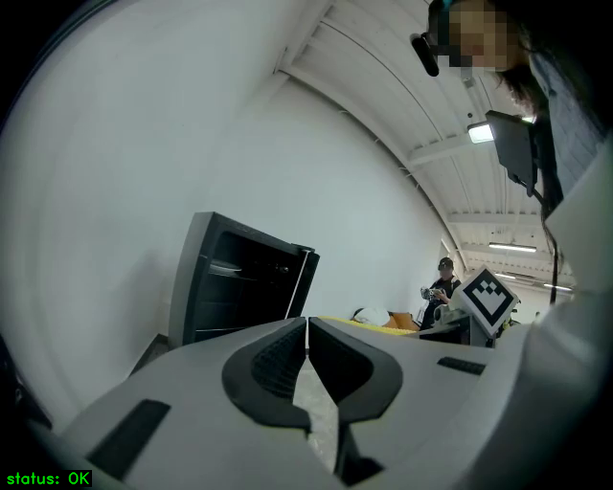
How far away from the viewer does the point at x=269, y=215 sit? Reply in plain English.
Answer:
Approximately 42.7 in.
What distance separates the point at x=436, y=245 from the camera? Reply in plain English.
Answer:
About 93.1 in.
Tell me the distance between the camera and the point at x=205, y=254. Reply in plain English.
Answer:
11.9 in, roughly.
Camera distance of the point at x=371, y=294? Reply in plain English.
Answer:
The camera is 63.4 in from the point at x=371, y=294.
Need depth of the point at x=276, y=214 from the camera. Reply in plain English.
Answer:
I'd say 43.6 in.
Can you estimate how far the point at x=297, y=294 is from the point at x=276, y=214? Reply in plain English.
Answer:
They're about 29.0 in apart.
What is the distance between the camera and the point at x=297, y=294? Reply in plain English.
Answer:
I'd estimate 21.6 in.
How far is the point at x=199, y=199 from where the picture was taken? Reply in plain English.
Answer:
About 33.2 in from the camera.
